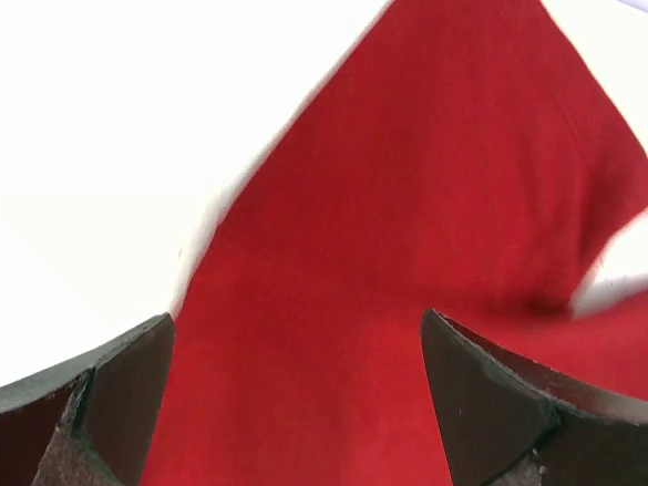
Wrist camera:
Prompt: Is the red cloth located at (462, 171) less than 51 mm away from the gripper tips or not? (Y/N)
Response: N

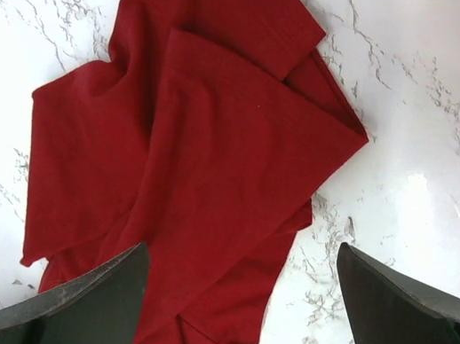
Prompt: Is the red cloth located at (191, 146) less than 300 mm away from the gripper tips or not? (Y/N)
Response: Y

